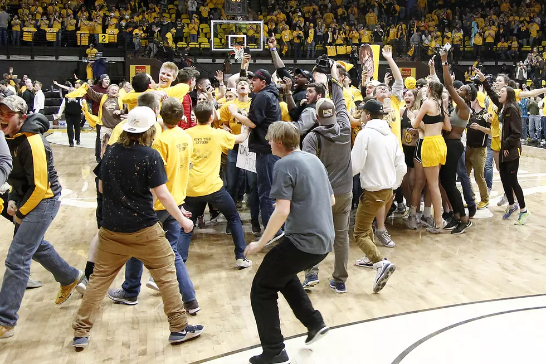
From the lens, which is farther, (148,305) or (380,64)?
(380,64)

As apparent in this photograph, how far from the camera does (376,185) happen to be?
496 centimetres

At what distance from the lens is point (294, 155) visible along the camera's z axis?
3.40 metres

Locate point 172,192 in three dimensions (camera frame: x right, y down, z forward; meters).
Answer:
(-0.75, 0.08, 4.22)

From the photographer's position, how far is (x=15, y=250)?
3.86 m

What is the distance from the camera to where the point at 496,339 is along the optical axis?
12.6 feet

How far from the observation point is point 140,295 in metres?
4.71

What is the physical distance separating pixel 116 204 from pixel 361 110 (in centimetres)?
288

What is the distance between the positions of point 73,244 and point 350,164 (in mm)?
3265

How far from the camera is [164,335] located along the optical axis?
13.0 feet

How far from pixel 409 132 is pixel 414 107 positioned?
30cm

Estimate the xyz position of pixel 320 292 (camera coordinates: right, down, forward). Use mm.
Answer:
(407, 942, 4816)

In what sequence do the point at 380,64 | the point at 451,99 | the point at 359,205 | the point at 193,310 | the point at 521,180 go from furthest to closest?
the point at 380,64, the point at 521,180, the point at 451,99, the point at 359,205, the point at 193,310

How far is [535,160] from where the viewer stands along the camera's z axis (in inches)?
493

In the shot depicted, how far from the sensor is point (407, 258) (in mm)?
5723

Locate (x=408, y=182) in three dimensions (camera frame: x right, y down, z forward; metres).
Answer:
(1.68, 0.01, 7.03)

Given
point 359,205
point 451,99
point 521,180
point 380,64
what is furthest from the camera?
point 380,64

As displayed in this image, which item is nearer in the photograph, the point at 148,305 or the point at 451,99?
the point at 148,305

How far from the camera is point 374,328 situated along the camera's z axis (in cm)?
405

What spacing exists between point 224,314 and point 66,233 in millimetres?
3076

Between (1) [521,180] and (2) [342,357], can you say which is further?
(1) [521,180]

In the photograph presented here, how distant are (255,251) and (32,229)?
1.67 m

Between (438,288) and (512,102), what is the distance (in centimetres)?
306
